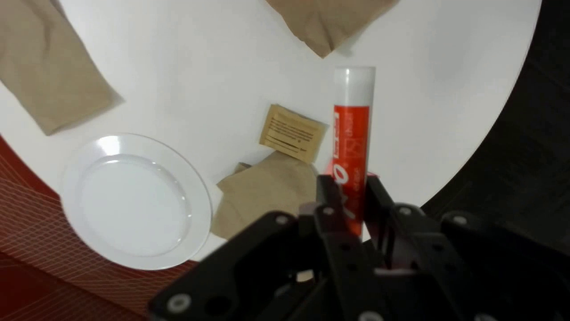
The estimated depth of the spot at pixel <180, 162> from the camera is 14.9 inches.
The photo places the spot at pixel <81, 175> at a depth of 15.4 inches.
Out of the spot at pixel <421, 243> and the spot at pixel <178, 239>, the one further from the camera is the spot at pixel <178, 239>.
